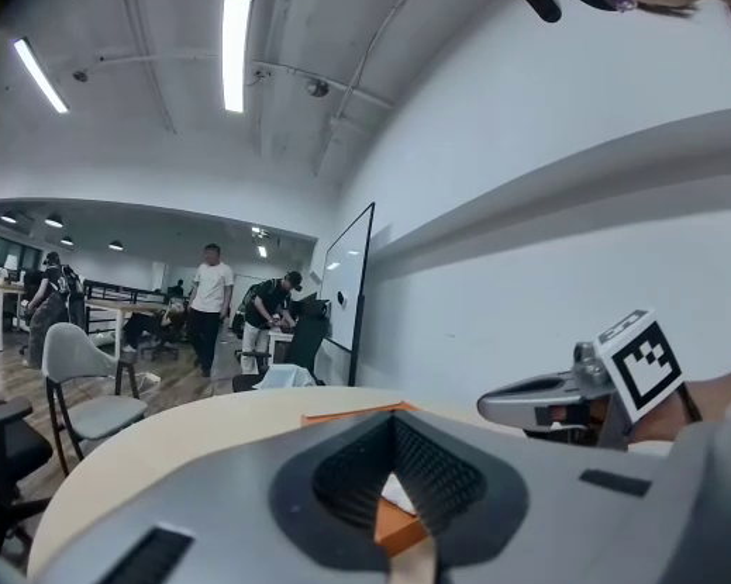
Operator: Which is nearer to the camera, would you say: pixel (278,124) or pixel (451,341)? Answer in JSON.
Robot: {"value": "pixel (451,341)"}
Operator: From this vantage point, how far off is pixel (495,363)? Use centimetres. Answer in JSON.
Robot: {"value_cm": 64.5}
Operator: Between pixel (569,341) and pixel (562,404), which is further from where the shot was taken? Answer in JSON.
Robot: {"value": "pixel (569,341)"}
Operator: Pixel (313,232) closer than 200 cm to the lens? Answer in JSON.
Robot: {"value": false}
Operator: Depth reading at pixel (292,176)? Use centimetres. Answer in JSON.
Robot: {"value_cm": 293.6}
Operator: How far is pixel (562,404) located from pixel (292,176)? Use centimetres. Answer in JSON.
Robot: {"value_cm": 357.8}
